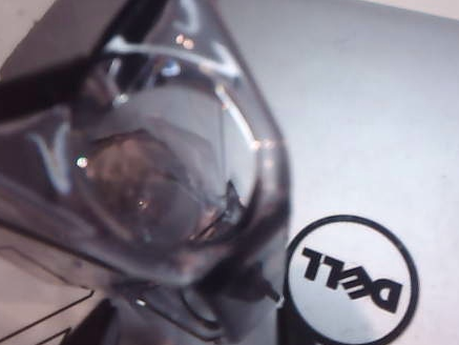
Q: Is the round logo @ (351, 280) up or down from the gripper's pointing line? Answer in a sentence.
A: In gripper coordinates, the vertical direction toward the round logo @ (351, 280) is down.
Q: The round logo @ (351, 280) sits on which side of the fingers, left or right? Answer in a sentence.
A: Aligning the TCP with the round logo @ (351, 280) requires a shift to the right.
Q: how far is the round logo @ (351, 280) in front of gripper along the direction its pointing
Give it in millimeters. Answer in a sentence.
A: The along-axis distance from the fingertips to the round logo @ (351, 280) works out to 38mm.
